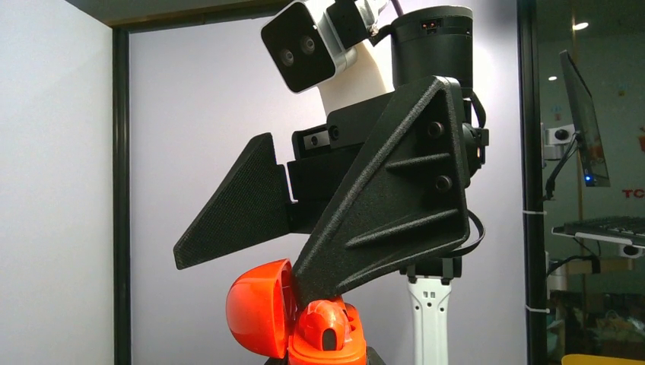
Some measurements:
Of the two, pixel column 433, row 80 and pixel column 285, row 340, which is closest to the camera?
pixel column 285, row 340

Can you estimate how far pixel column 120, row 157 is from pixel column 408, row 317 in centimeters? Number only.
85

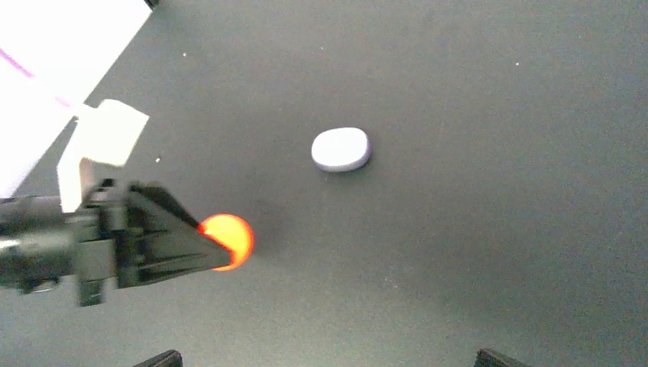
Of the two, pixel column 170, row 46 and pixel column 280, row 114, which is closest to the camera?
pixel column 280, row 114

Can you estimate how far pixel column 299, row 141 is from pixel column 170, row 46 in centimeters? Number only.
40

